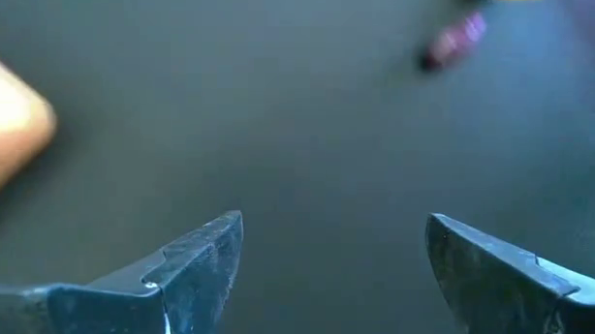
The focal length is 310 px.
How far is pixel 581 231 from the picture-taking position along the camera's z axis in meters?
0.317

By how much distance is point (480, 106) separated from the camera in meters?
0.274

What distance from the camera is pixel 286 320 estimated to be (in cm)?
25.7

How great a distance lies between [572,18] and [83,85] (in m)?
0.403

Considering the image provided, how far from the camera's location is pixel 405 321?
0.283 m

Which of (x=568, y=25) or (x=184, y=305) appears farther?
(x=568, y=25)

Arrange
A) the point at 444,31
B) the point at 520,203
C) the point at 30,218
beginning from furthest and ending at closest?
the point at 520,203 → the point at 444,31 → the point at 30,218

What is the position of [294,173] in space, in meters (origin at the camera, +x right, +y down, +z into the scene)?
(-0.003, 0.005, 0.245)

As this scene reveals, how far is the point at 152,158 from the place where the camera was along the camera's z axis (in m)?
0.221

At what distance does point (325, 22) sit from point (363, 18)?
31 millimetres

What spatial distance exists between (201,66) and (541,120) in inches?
11.91

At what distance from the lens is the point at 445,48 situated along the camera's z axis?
248mm

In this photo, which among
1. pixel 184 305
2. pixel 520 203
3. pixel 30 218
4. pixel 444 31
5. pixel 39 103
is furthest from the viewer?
pixel 520 203

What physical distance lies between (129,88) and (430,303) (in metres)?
0.307

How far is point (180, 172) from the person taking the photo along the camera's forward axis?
226mm

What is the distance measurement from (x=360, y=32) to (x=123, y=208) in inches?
8.58

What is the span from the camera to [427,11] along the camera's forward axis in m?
0.252

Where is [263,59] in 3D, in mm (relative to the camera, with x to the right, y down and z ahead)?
(-25, -78, 230)

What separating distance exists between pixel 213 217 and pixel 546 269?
206 mm

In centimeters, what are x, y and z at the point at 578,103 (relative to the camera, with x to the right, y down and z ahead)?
(26.5, -6.0, 29.5)

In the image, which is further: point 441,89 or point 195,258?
point 441,89

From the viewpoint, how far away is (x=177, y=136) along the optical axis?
223 millimetres

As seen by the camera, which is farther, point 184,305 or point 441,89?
point 441,89
